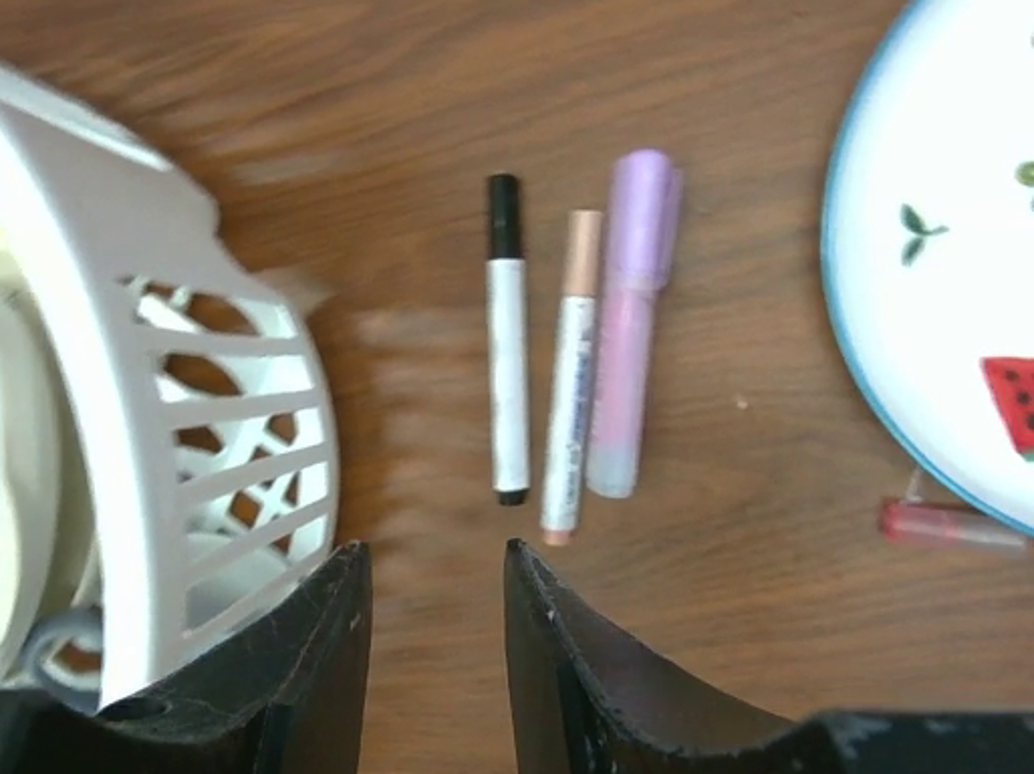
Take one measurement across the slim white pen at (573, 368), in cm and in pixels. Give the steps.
Real size ≈ 12.2 cm
Endpoints: (557, 545), (588, 210)
Size in pixels = √((588 − 557)² + (545 − 210)²) = 336 px
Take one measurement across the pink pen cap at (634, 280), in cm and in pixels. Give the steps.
Real size ≈ 11.6 cm
Endpoints: (608, 496), (651, 150)
Size in pixels = √((651 − 608)² + (496 − 150)²) = 349 px
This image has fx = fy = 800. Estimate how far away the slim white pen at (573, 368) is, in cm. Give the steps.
Depth = focal length × real size / size in pixels = 800 × 12.2 / 336 = 29.0 cm
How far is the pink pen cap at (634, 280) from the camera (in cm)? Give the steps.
Depth = focal length × real size / size in pixels = 800 × 11.6 / 349 = 26.6 cm
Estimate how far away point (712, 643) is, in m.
0.295
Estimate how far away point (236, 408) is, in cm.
24.6
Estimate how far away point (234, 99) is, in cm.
32.7
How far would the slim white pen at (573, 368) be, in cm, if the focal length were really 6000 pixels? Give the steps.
Depth = focal length × real size / size in pixels = 6000 × 12.2 / 336 = 217.9 cm
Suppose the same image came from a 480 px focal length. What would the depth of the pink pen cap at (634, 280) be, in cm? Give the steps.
Depth = focal length × real size / size in pixels = 480 × 11.6 / 349 = 16.0 cm
